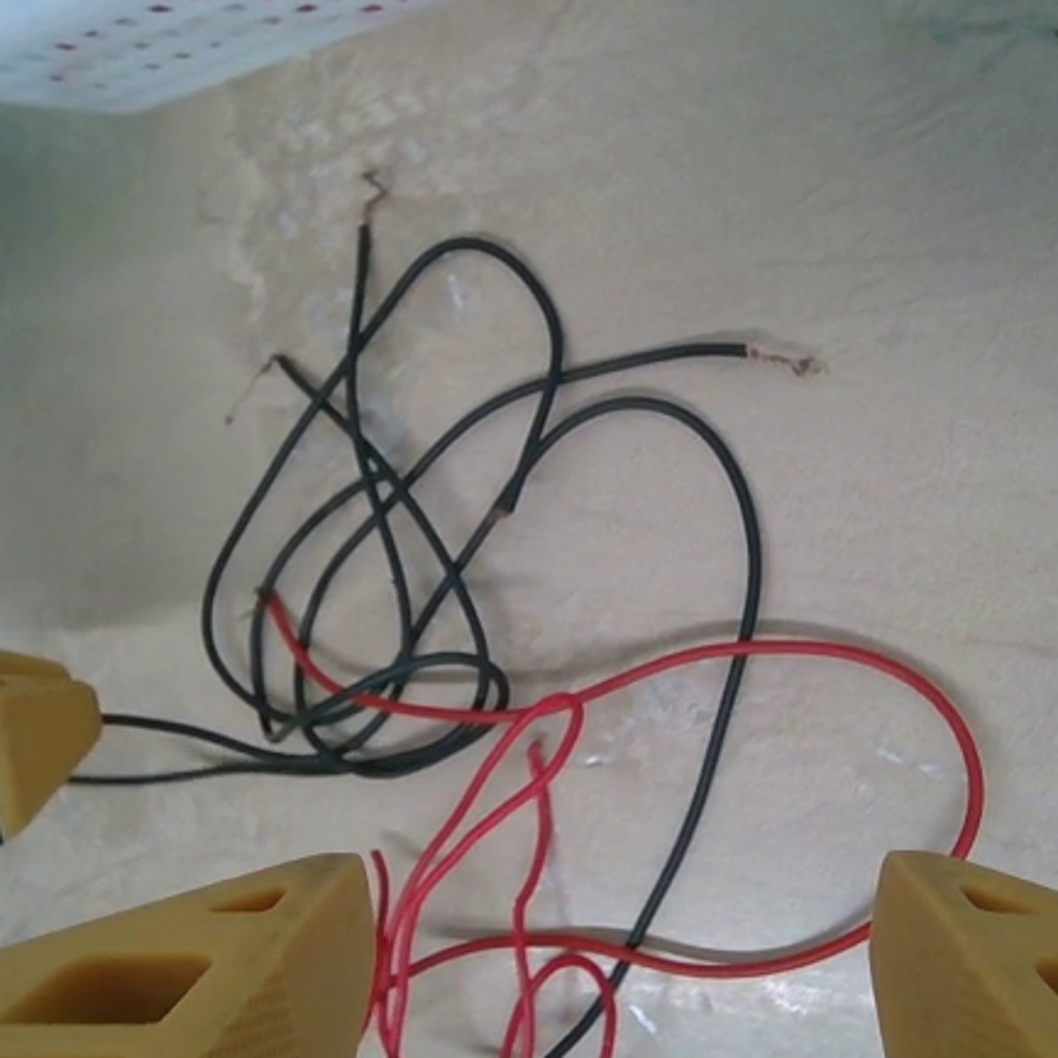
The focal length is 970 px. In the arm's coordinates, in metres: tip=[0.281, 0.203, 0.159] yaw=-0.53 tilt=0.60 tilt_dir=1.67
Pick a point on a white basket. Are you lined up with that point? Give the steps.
White basket: at (120, 42)
Going straight down, the gripper lands at: (856, 696)
Offset right in the image ≈ -0.163 m
Offset up in the image ≈ 0.156 m
Image right, in the arm's axes = (cos(yaw), sin(yaw)) = (cos(-0.53), sin(-0.53)) = (0.863, -0.506)
Image up, in the arm's axes = (-sin(yaw), cos(yaw)) = (0.506, 0.863)
Move = offset right × image right + offset up × image up = -0.163 × (0.863, -0.506) + 0.156 × (0.506, 0.863) = (-0.062, 0.217) m
New position = tip + move = (0.281, 0.203) + (-0.062, 0.217) = (0.219, 0.420) m
Length of the move = √((-0.062)² + 0.217²) = 0.226 m
Lined up (within 0.02 m)? 0.226 ≥ 0.02, so no
